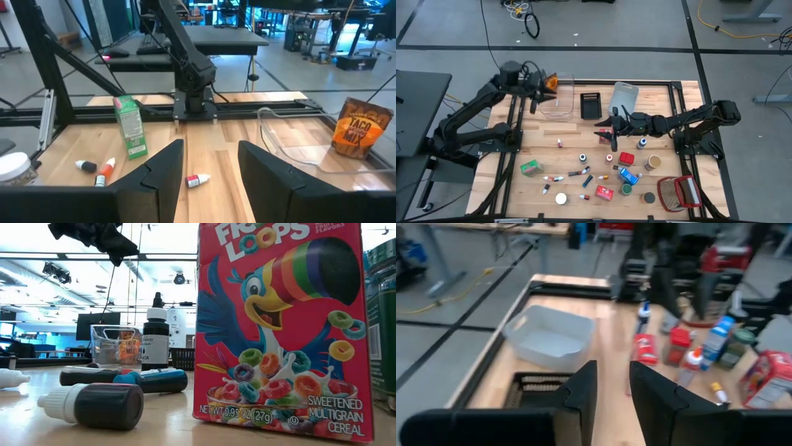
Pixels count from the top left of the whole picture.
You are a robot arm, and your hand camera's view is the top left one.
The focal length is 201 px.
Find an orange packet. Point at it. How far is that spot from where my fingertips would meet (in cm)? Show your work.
Where the fingertips would meet: pixel (216, 146), depth: about 10.9 cm
Orange packet: pixel (355, 130), depth: about 41.4 cm
Ahead = object depth - fingertip depth = 41.4 - 10.9 = 30.5 cm
Right of the fingertips: about 32.1 cm
Down from the fingertips: about 1.7 cm
Straight-line distance = sqrt(ahead^2 + right^2 + down^2) = sqrt(30.5^2 + 32.1^2 + 1.7^2) = 44.3 cm
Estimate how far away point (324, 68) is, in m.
3.697
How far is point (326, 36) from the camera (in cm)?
419.0
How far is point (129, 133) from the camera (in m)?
0.406
